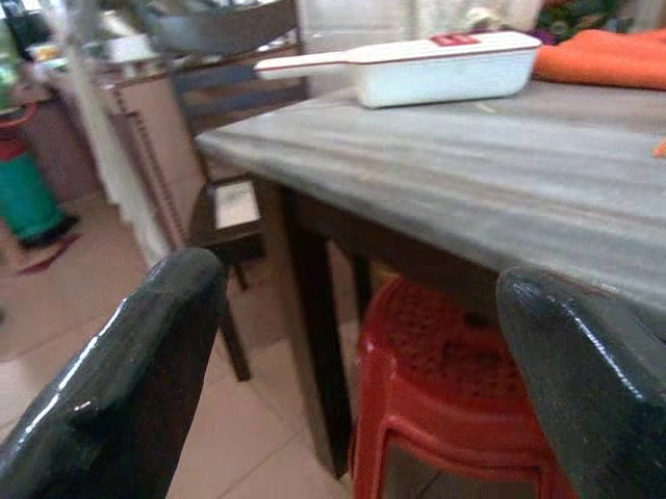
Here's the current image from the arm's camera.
estimated 3D distance, the red stool @ (449, 343) to the spot at (558, 35) - 49.3 cm
measured depth of the spot at (558, 35) - 63.4 cm
shallower of the spot at (488, 184) and the spot at (475, 106) - the spot at (488, 184)
